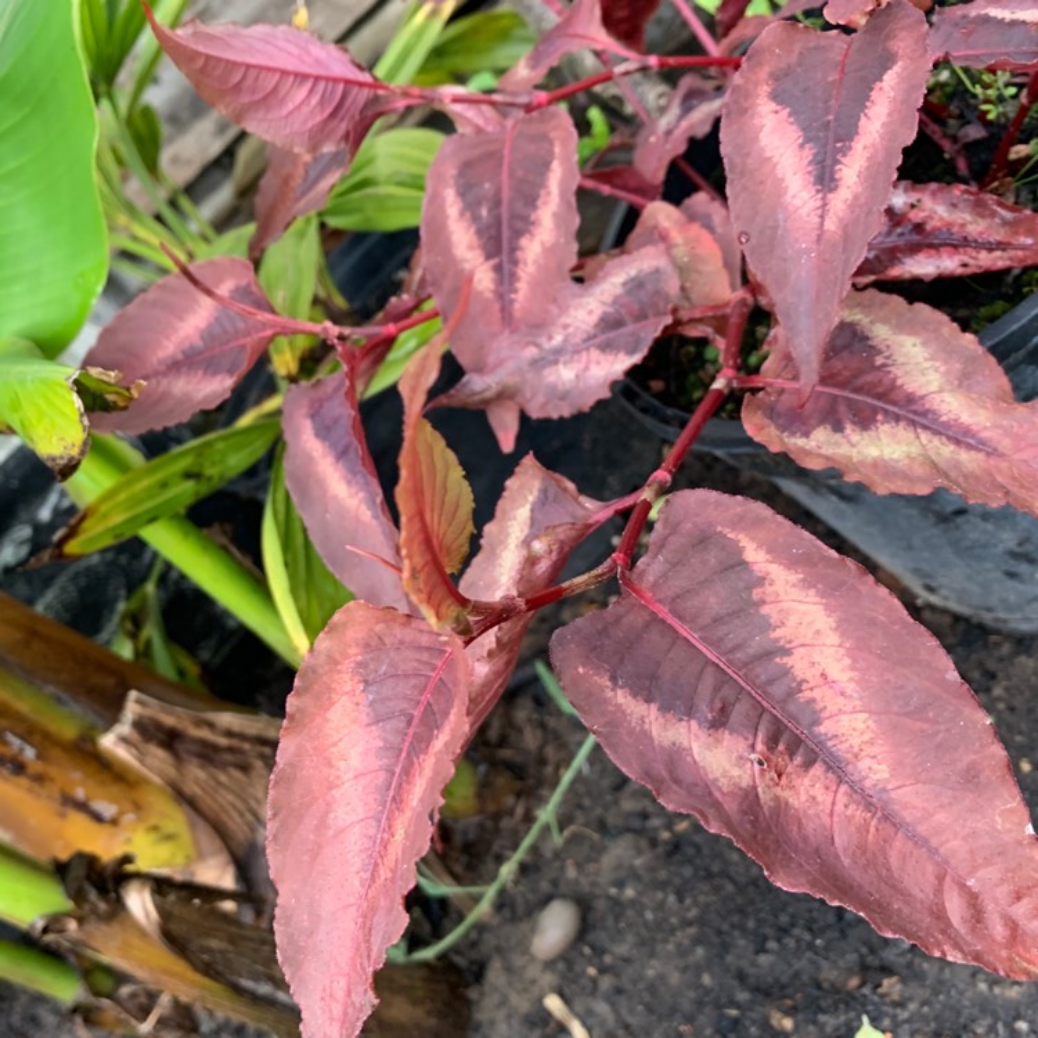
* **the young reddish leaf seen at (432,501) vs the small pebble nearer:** The young reddish leaf.
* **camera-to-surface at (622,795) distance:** 59 centimeters.
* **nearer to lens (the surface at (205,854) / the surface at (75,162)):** The surface at (75,162).
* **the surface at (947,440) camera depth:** 39 centimeters.
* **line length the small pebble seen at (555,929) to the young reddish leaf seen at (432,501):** 27 centimeters.
